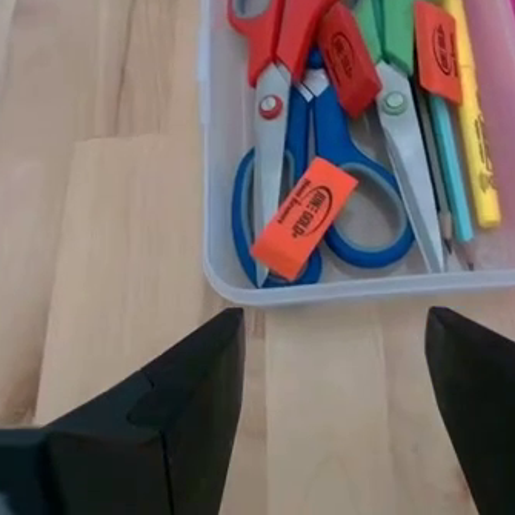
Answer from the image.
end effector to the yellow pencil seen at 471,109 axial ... 13 cm
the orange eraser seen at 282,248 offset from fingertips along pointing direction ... 8 cm
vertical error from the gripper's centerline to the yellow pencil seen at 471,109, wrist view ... up 3 cm
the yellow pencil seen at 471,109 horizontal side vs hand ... right
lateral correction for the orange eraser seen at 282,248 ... left
